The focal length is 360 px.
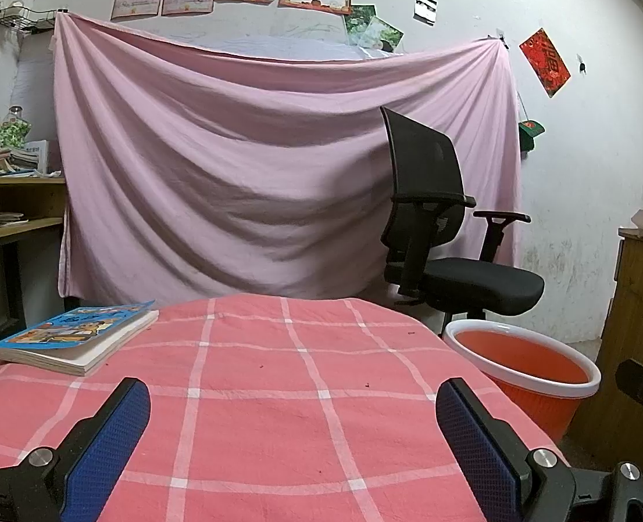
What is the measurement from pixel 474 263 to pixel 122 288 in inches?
46.77

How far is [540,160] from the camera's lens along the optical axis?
59.49 inches

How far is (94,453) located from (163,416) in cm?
18.7

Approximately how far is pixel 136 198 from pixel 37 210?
0.363m

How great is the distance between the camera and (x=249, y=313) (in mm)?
476

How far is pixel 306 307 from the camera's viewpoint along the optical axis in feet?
1.710

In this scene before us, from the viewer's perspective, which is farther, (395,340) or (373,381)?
(395,340)

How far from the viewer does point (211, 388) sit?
0.272 meters

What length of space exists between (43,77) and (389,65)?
135.2 centimetres

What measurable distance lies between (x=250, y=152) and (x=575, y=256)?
182.5 cm

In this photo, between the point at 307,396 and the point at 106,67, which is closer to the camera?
the point at 307,396

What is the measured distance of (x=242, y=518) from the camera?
0.489 feet

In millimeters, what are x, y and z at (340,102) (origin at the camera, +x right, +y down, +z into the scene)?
(79, -576, 1206)

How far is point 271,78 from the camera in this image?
1129 mm

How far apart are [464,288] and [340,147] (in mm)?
684

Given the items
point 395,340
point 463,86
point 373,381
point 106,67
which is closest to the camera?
point 373,381

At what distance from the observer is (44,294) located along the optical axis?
1080mm

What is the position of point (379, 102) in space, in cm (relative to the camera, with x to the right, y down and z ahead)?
(22.5, -59.5, 123.6)

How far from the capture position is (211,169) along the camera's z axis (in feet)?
3.612

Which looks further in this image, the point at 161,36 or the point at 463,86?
the point at 463,86

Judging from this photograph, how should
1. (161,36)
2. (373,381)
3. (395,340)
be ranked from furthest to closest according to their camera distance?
(161,36) → (395,340) → (373,381)

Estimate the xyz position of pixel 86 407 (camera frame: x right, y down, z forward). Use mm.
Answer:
(-181, 113, 215)

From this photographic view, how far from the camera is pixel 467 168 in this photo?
1367 mm
